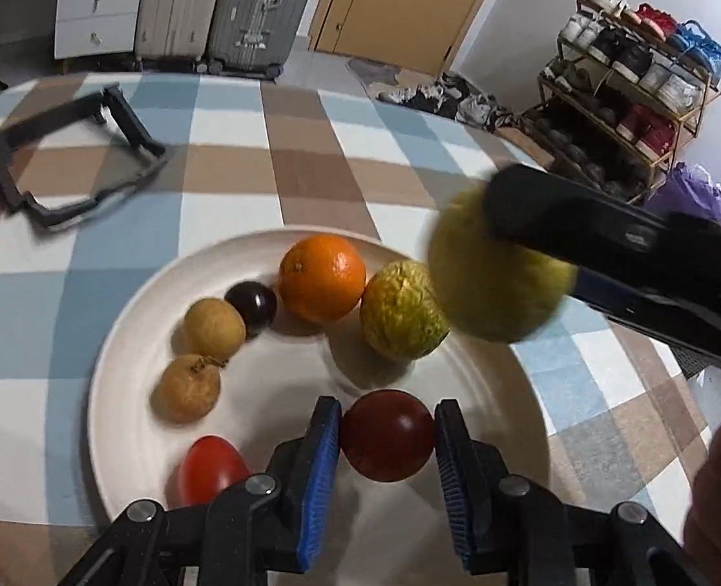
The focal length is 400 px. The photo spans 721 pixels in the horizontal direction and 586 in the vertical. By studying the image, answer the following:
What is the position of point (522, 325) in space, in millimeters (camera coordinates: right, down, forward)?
(45, 9, 103)

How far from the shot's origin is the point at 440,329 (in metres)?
0.176

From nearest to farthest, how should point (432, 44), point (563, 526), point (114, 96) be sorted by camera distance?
1. point (563, 526)
2. point (114, 96)
3. point (432, 44)

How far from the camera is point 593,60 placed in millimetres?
1162

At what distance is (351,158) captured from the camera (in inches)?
12.87

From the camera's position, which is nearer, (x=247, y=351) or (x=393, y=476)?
(x=393, y=476)

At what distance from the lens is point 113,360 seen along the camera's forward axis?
0.427 feet

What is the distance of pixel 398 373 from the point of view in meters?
0.195

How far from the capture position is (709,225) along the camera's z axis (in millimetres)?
63

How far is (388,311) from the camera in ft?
0.563

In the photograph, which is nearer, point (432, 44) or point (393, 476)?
point (393, 476)

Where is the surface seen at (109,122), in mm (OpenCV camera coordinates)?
(-211, -143, 261)

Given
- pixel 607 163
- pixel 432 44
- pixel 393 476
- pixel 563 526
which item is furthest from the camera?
pixel 432 44

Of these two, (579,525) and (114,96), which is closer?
(579,525)

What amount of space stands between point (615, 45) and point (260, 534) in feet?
5.505

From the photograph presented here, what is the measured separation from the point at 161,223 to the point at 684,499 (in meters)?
0.417

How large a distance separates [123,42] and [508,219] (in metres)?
1.688

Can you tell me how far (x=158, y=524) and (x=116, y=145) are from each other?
0.928 feet

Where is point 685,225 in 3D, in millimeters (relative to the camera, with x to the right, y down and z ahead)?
(73, -16, 66)

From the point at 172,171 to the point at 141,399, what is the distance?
17.1 centimetres

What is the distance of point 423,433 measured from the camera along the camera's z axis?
118 millimetres

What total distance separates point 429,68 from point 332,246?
2.551 metres

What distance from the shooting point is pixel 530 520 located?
0.213 ft
